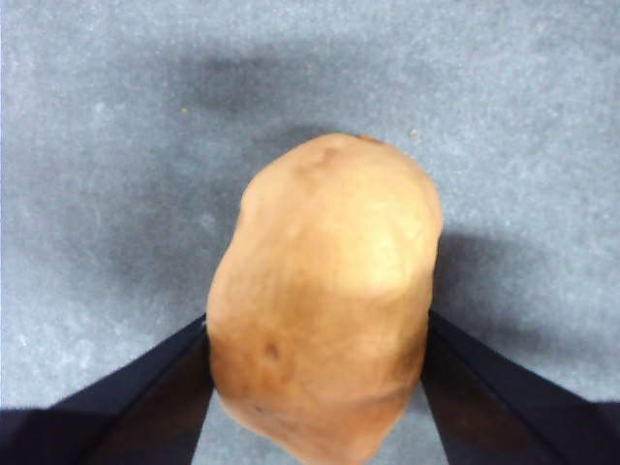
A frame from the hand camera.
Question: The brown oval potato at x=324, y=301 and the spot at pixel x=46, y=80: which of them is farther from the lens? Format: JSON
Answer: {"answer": "spot at pixel x=46, y=80"}

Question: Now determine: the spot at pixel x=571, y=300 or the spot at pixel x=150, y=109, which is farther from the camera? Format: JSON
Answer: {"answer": "spot at pixel x=150, y=109"}

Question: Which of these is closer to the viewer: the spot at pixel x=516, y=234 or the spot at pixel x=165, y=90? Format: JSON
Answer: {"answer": "spot at pixel x=516, y=234"}

